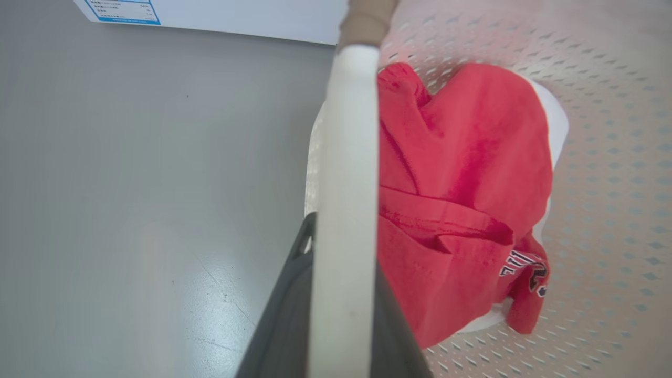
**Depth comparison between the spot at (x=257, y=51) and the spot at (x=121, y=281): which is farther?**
The spot at (x=257, y=51)

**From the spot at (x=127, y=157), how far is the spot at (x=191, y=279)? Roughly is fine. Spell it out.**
Sixteen centimetres

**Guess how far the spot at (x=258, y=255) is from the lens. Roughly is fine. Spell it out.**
Thirty-one centimetres

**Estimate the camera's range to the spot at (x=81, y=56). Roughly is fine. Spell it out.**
Twenty-eight centimetres

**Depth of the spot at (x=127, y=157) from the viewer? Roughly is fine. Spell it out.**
Twenty-nine centimetres

